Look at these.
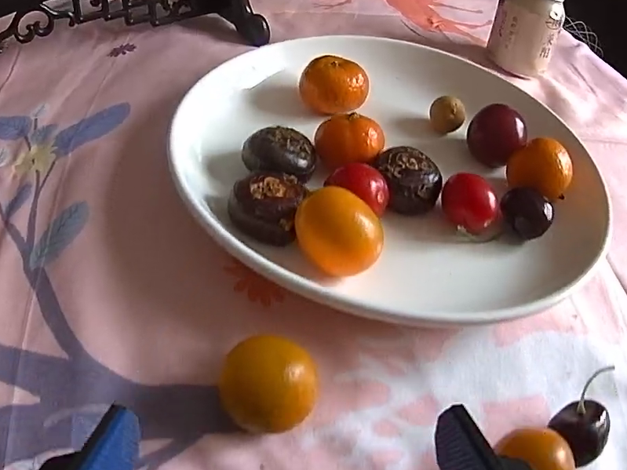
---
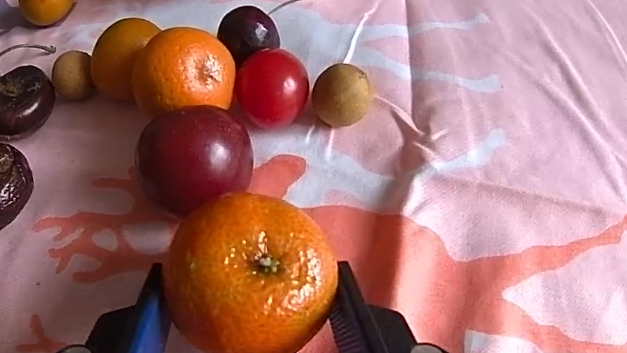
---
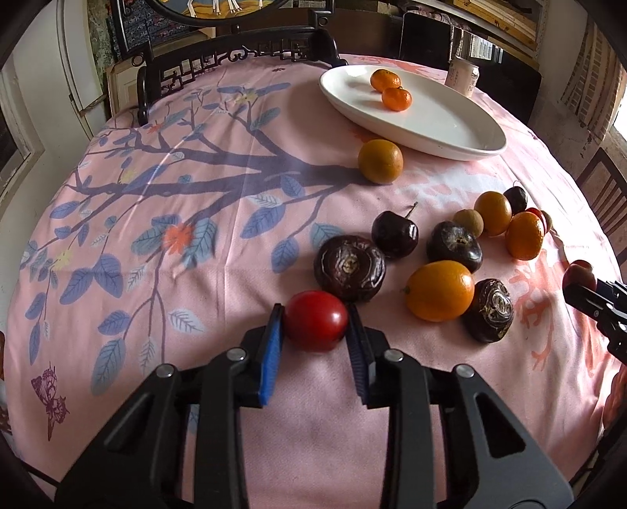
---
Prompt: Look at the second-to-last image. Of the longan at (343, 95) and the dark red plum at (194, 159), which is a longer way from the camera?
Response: The longan.

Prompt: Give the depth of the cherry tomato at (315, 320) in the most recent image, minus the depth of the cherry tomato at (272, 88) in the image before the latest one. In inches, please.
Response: -2.3 in.

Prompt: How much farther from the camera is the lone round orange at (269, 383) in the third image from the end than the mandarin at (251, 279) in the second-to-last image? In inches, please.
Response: 2.6 in.

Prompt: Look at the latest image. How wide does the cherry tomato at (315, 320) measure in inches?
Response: 1.2 in.

